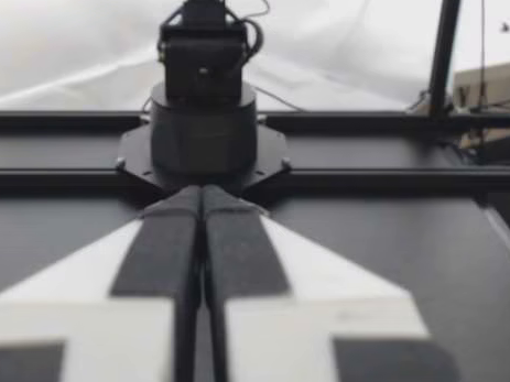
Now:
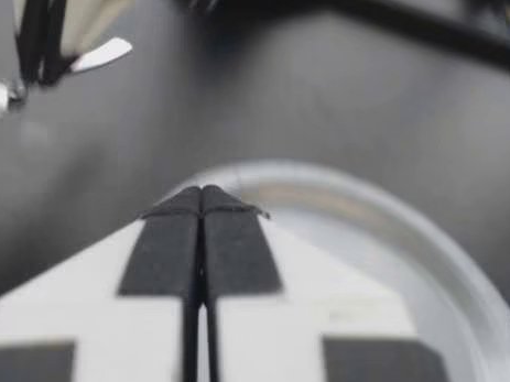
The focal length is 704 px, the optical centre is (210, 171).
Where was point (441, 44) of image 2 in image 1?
[401, 194]
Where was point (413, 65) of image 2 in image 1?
[381, 223]
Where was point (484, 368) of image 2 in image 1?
out of view
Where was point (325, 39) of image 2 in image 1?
[294, 226]
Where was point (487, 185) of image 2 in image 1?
[483, 315]
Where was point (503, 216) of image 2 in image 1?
[508, 340]
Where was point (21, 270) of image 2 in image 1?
out of view
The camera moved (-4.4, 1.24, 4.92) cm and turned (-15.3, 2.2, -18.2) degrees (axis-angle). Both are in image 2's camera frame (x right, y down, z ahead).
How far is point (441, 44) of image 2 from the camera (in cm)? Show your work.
In image 1: (401, 194)
Lens distortion: small
Corrected for the turn = (401, 194) rotated by (15.3, -2.2, 18.2) degrees = (388, 63)
Shift in x = 388 − 441 = -53 px
Pixels from centre = 388 − 210 = 178 px
Depth = (focal length × move right − pixels from centre × move ahead) / shift = (704 × (-4.4) − 178 × 4.92) / (-53) = (-3097.6 − 875.76) / (-53) = -3973.36 / (-53) = 75.0 cm
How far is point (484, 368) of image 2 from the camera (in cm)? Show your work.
In image 1: out of view, so can't triangulate
Depth by eye ≈ 44.3 cm
